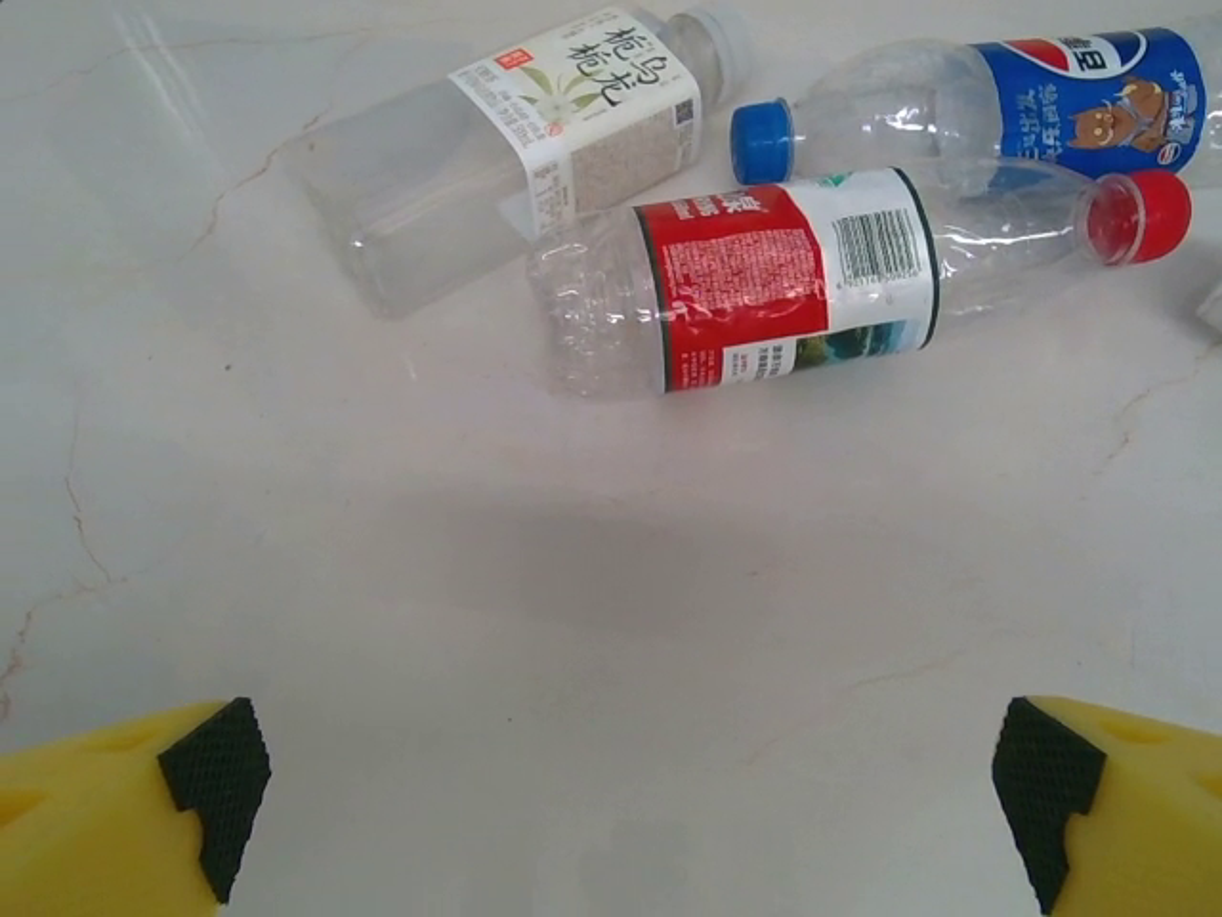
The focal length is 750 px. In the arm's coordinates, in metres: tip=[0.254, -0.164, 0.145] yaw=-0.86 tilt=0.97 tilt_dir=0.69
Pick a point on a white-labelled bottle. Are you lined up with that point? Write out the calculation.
White-labelled bottle: at (766, 281)
Going straight down, the gripper lands at: (616, 817)
Offset right in the picture ≈ 0.048 m
Offset up in the picture ≈ 0.146 m
Picture right, in the arm's axes = (cos(yaw), sin(yaw)) = (cos(-0.86), sin(-0.86)) = (0.652, -0.758)
Picture up, in the arm's axes = (-sin(yaw), cos(yaw)) = (0.758, 0.652)
Move = offset right × picture right + offset up × picture up = 0.048 × (0.652, -0.758) + 0.146 × (0.758, 0.652) = (0.142, 0.059) m
New position = tip + move = (0.254, -0.164) + (0.142, 0.059) = (0.396, -0.105) m
Distance to move = √(0.142² + 0.059²) = 0.154 m
Lined up (within 0.02 m)? 0.154 ≥ 0.02, so no
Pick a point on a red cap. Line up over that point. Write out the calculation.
Red cap: at (1138, 218)
Going straight down, the gripper lands at: (616, 817)
Offset right in the picture ≈ 0.180 m
Offset up in the picture ≈ 0.179 m
Picture right, in the arm's axes = (cos(yaw), sin(yaw)) = (cos(-0.86), sin(-0.86)) = (0.652, -0.758)
Picture up, in the arm's axes = (-sin(yaw), cos(yaw)) = (0.758, 0.652)
Move = offset right × picture right + offset up × picture up = 0.180 × (0.652, -0.758) + 0.179 × (0.758, 0.652) = (0.253, -0.020) m
New position = tip + move = (0.254, -0.164) + (0.253, -0.020) = (0.507, -0.184) m
Distance to move = √(0.253² + (-0.020)²) = 0.254 m
Lined up already (within 0.02 m)? 0.254 ≥ 0.02, so no
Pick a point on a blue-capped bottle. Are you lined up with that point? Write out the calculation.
Blue-capped bottle: at (1096, 106)
Going straight down, the gripper lands at: (616, 817)
Offset right in the picture ≈ 0.178 m
Offset up in the picture ≈ 0.230 m
Picture right, in the arm's axes = (cos(yaw), sin(yaw)) = (cos(-0.86), sin(-0.86)) = (0.652, -0.758)
Picture up, in the arm's axes = (-sin(yaw), cos(yaw)) = (0.758, 0.652)
Move = offset right × picture right + offset up × picture up = 0.178 × (0.652, -0.758) + 0.230 × (0.758, 0.652) = (0.290, 0.015) m
New position = tip + move = (0.254, -0.164) + (0.290, 0.015) = (0.544, -0.149) m
Distance to move = √(0.290² + 0.015²) = 0.290 m
Lined up (within 0.02 m)? 0.290 ≥ 0.02, so no
